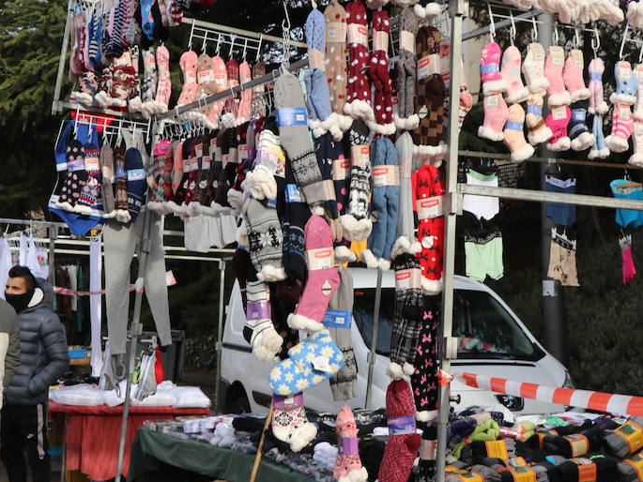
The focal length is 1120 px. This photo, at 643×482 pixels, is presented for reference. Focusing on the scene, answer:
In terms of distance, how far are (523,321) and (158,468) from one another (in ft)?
28.6

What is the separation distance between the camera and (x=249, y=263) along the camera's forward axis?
5.42 meters

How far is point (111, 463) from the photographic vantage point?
8963mm

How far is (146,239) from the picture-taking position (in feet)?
26.2

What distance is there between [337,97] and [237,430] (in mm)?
2482

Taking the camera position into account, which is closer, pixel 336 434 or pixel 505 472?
pixel 505 472

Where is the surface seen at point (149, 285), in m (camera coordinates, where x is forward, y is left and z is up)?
(8.15, 1.25, -0.33)

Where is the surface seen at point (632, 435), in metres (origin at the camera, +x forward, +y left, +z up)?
(4.89, -1.36, -0.85)

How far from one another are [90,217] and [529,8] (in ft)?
12.3

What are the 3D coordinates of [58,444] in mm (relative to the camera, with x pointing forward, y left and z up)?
(10266, 2415, -1876)

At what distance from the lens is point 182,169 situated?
7.22 m

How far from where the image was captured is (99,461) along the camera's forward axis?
29.4 ft

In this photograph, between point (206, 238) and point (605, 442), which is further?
point (206, 238)

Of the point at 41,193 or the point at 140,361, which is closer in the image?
the point at 140,361

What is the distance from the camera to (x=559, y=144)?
5.42 meters

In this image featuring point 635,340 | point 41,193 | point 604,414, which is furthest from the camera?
point 41,193

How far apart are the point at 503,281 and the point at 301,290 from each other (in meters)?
11.6

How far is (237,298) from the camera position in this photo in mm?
11683

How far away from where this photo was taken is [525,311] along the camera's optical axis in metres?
15.1

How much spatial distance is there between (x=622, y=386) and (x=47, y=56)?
11.9 meters

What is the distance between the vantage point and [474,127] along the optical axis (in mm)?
14778

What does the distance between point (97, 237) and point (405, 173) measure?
751 centimetres

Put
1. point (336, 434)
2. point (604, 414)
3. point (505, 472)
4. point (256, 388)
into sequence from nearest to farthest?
point (505, 472)
point (336, 434)
point (604, 414)
point (256, 388)
